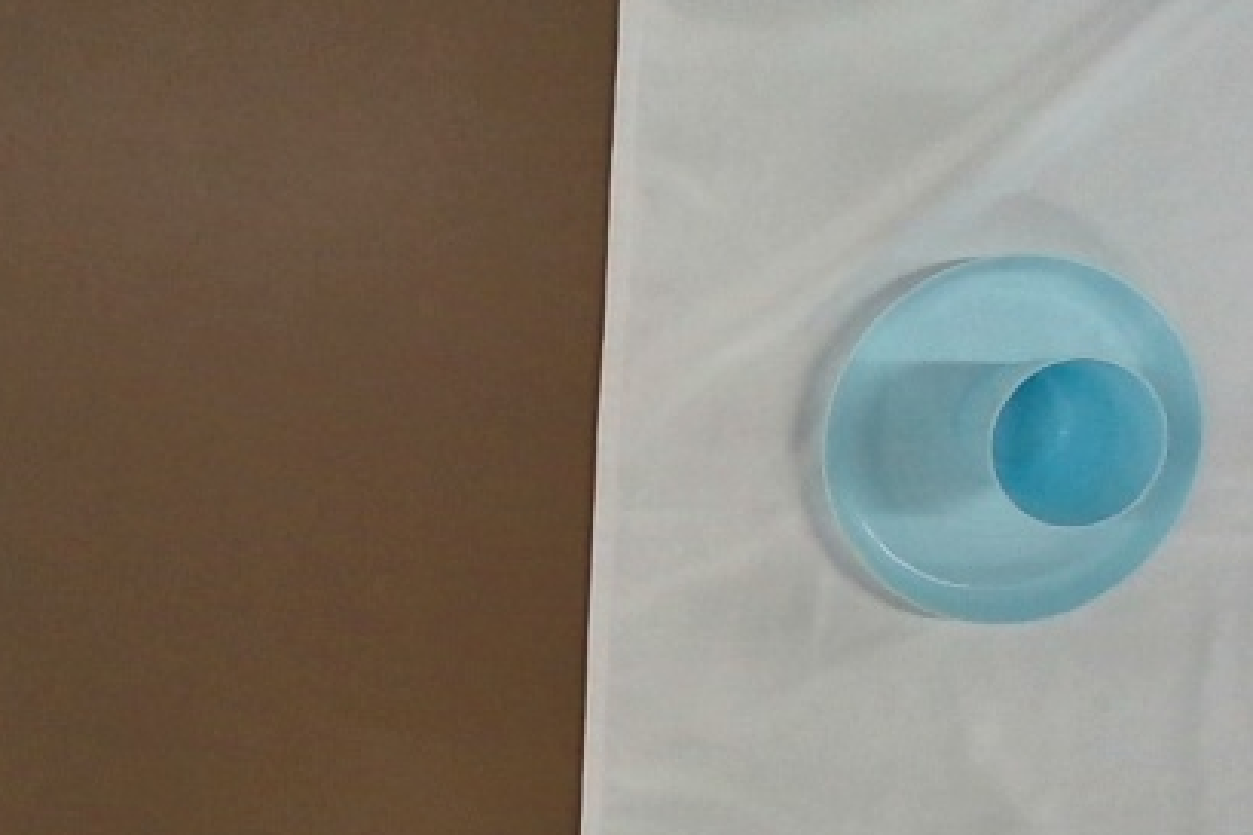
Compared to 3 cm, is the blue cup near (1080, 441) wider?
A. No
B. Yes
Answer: B
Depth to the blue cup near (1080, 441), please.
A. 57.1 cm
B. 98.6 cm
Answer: A
